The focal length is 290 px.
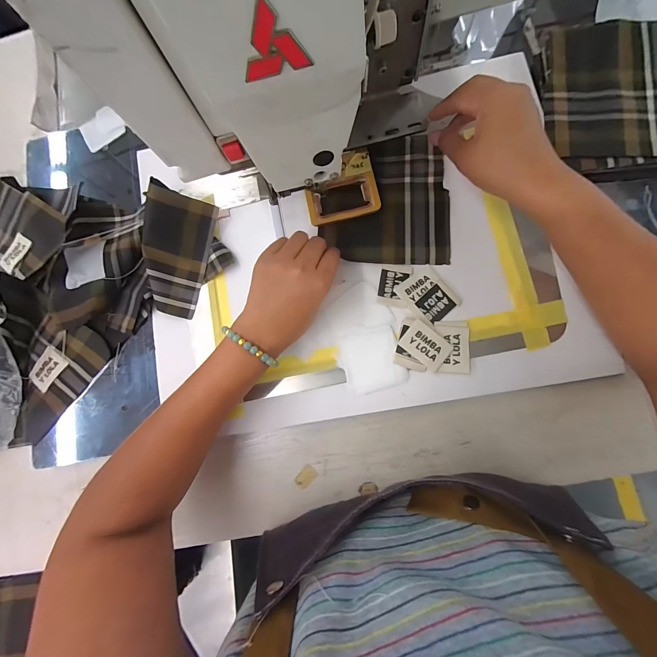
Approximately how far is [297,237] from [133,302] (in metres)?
0.226

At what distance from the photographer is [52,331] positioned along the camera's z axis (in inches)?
14.05

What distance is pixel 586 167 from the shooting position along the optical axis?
0.314 m

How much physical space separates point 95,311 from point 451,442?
43.6cm

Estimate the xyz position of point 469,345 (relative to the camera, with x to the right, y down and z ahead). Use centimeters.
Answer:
(15.0, 1.8, 31.0)

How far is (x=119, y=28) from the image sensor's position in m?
0.138

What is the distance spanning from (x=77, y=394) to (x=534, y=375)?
521mm

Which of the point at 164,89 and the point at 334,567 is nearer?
the point at 164,89

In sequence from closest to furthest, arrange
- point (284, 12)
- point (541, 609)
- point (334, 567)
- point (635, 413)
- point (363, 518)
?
1. point (284, 12)
2. point (541, 609)
3. point (334, 567)
4. point (363, 518)
5. point (635, 413)

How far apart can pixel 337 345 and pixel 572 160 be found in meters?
0.323

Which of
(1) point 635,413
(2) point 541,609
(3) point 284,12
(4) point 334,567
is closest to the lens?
(3) point 284,12

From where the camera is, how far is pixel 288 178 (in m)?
0.260

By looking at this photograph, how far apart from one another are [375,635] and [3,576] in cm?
48.5

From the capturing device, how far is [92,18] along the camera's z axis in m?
0.133

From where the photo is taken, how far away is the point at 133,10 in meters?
0.138

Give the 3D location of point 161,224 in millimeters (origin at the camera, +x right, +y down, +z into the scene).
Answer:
(-186, -116, 326)

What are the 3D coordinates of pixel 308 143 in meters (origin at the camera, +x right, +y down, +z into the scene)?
(-0.015, -0.145, 0.229)

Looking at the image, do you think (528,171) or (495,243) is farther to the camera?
(495,243)

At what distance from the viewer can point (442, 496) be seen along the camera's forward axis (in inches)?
9.11

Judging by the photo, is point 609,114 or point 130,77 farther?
point 609,114

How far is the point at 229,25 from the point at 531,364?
35.8cm

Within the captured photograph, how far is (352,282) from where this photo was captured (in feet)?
1.103

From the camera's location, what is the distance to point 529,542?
191 millimetres
